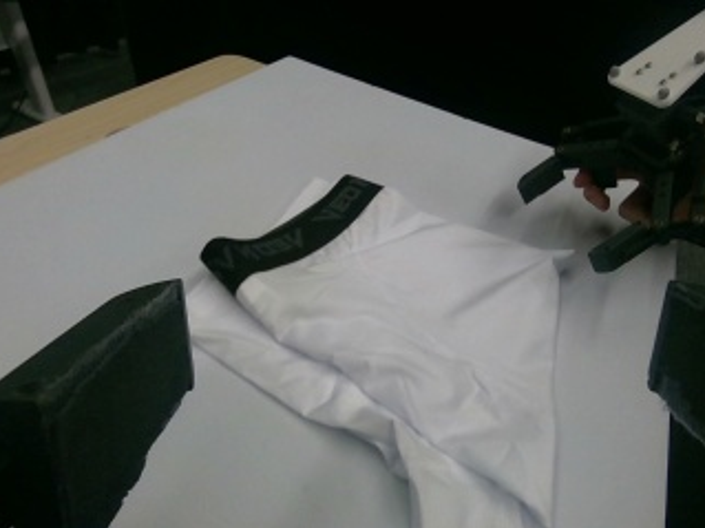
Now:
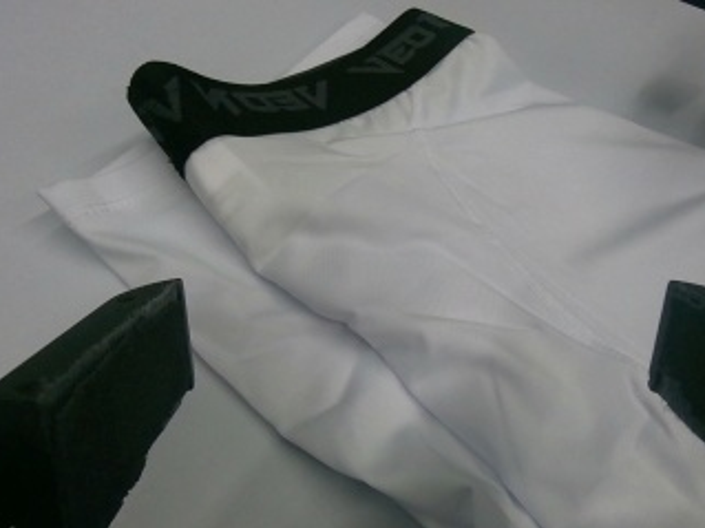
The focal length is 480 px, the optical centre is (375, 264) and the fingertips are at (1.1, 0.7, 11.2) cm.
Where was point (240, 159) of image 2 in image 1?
[264, 283]
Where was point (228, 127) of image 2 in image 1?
[256, 267]
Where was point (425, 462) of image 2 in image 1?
[373, 419]
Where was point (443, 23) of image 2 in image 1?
[364, 183]
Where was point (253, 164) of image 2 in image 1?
[271, 285]
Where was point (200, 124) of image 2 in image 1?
[242, 269]
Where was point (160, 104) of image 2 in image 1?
[222, 261]
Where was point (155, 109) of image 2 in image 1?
[220, 263]
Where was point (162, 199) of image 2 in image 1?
[223, 307]
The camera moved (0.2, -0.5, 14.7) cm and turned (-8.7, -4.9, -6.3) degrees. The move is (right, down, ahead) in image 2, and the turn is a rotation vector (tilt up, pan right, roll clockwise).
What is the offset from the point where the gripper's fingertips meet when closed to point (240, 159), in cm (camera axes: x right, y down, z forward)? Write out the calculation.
Match in image 1: (264, 283)
Lens distortion: small
Corrected for the turn = (264, 283) rotated by (8.7, 4.9, 6.3) degrees = (308, 200)
Disparity in x = 308 - 240 = 68 px
Pixels from centre = 308 - 375 = -67 px
Depth = (focal length * move right - pixels from centre * move ahead) / disparity = (480 * 0.2 - (-67) * 14.7) / 68 = (96 - (-984.9)) / 68 = 1080.9 / 68 = 15.9 cm
Right of the camera = (x - centre x) * depth / focal length = (240 - 375) * 15.9 / 480 = -4.5 cm
Down from the camera = (y - centre y) * depth / focal length = (159 - 264) * 15.9 / 480 = -3.5 cm
Offset = (right, down, depth) - fingertips = (-4.5, -3.5, 15.9) - (1.1, 0.7, 11.2) = (-5.6, -4.2, 4.7) cm
If I closed now, would that point be between the fingertips? no
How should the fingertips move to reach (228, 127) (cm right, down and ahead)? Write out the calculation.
Match in image 1: (256, 267)
Lens distortion: small
Corrected for the turn = (256, 267) rotated by (8.7, 4.9, 6.3) degrees = (302, 183)
Disparity in x = 302 - 228 = 74 px
Pixels from centre = 302 - 375 = -73 px
Depth = (focal length * move right - pixels from centre * move ahead) / disparity = (480 * 0.2 - (-73) * 14.7) / 74 = (96 - (-1073.1)) / 74 = 1169.1 / 74 = 15.8 cm
Right of the camera = (x - centre x) * depth / focal length = (228 - 375) * 15.8 / 480 = -4.8 cm
Down from the camera = (y - centre y) * depth / focal length = (127 - 264) * 15.8 / 480 = -4.5 cm
Offset = (right, down, depth) - fingertips = (-4.8, -4.5, 15.8) - (1.1, 0.7, 11.2) = (-5.9, -5.2, 4.6) cm
If I closed now, would that point be between the fingertips? no
